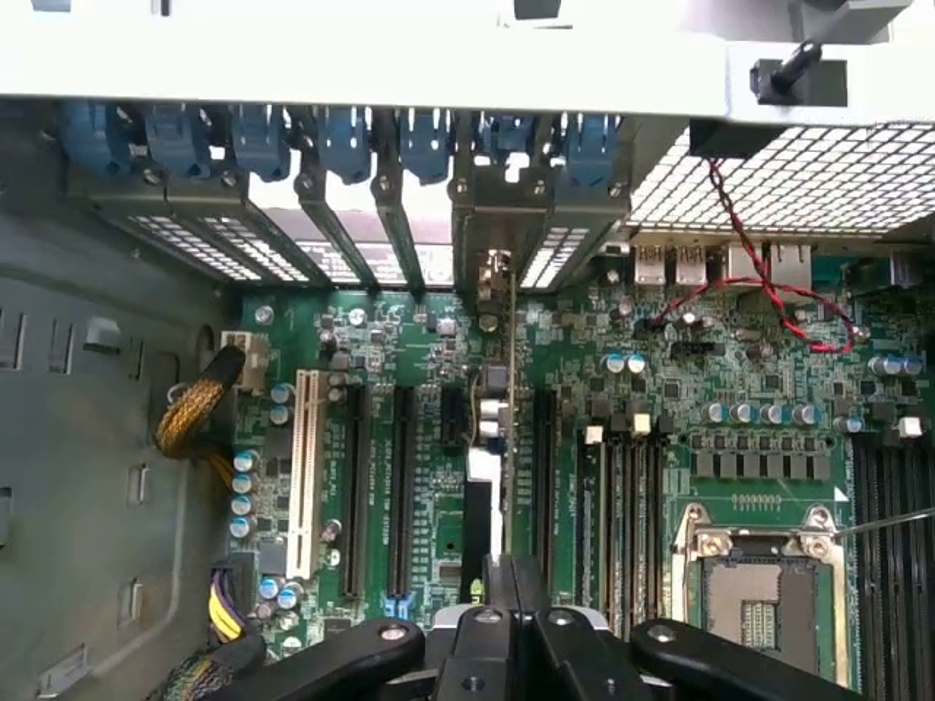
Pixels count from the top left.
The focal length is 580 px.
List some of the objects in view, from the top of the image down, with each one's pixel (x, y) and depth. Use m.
- blue plastic clip: [92, 133], 0.137 m
- blue plastic clip: [501, 135], 0.143 m
- blue plastic clip: [178, 142], 0.137 m
- blue plastic clip: [344, 145], 0.138 m
- blue plastic clip: [590, 145], 0.138 m
- blue plastic clip: [260, 146], 0.138 m
- blue plastic clip: [424, 151], 0.139 m
- green motherboard: [674, 470], 0.253 m

